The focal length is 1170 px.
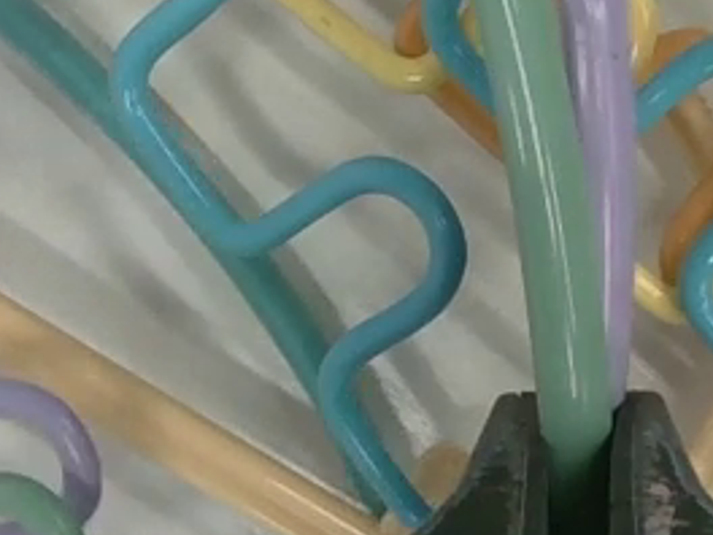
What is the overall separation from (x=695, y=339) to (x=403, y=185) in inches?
2.05

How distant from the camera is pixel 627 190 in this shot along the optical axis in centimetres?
12.2

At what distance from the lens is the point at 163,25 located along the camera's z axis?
17.5 cm

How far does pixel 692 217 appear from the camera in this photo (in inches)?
6.68

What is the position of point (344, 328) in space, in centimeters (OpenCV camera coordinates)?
(-0.1, 1.0, 18.9)

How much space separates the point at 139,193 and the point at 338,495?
0.057 m

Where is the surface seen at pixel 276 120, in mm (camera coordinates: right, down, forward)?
(-11, -23, 191)

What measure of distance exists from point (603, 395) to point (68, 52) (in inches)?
4.27

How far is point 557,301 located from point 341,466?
0.081 m

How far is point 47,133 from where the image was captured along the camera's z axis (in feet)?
0.646

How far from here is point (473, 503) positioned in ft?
0.335

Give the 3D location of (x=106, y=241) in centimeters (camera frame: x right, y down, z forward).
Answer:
(-3.8, -0.4, 19.6)

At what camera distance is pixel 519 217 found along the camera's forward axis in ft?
0.388

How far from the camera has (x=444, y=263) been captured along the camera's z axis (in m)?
0.166

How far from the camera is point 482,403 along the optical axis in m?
0.187

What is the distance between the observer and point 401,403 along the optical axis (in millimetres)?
188

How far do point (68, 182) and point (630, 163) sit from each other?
0.104 meters
